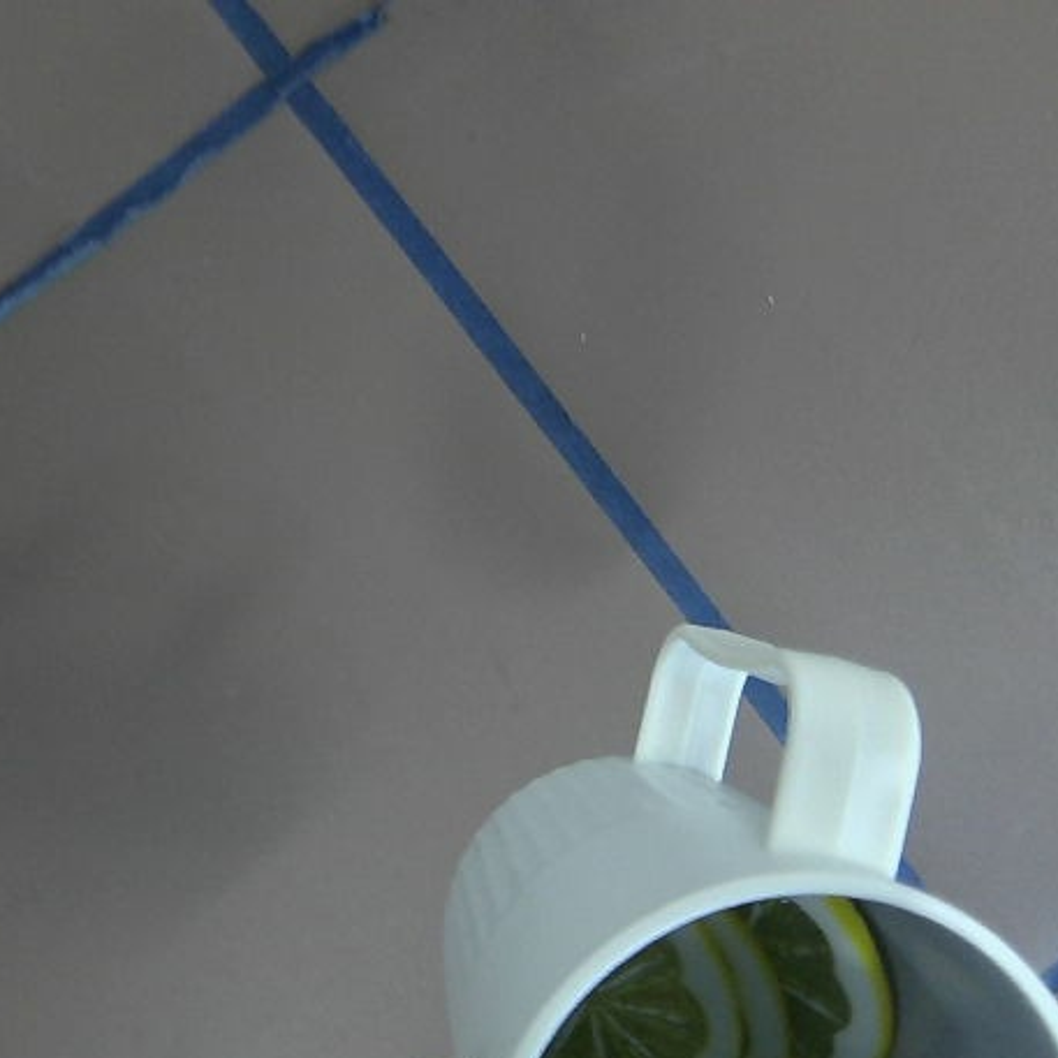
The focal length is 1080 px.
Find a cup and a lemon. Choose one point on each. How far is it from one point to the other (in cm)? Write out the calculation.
Cup: pixel (616, 850), depth ≈ 15.3 cm
Lemon: pixel (816, 938), depth ≈ 15.7 cm
Offset in the image plane ≈ 3.3 cm
Depth offset = 15.7 − 15.3 = 0.4 cm
Distance = √(offset in the image plane² + depth offset²) = √(3.3² + 0.4²) = 3.3 cm
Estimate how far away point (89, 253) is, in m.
0.327
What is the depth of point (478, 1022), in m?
0.147
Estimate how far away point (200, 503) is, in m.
0.338
